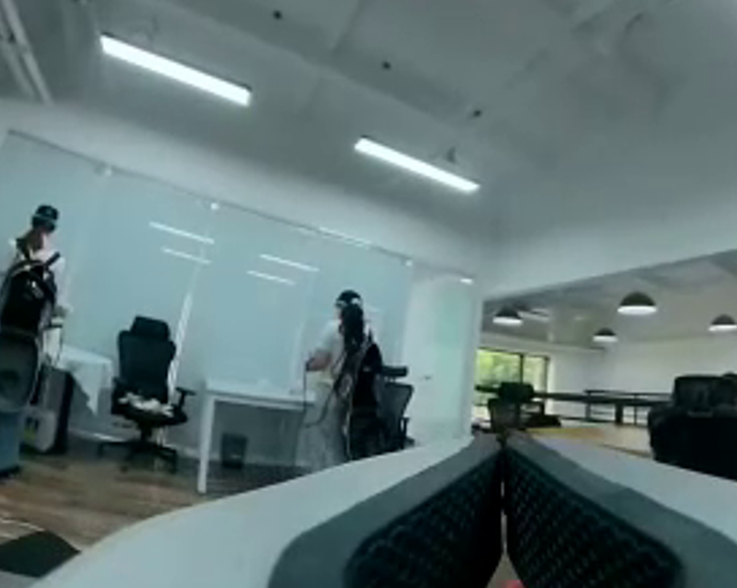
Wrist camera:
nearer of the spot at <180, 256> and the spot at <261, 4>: The spot at <261, 4>
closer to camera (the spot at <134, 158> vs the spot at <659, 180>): The spot at <659, 180>
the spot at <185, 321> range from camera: 3.81 metres
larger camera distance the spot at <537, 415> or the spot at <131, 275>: The spot at <131, 275>
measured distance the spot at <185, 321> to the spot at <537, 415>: 3.16 metres
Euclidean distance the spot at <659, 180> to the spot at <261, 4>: 3.72 metres
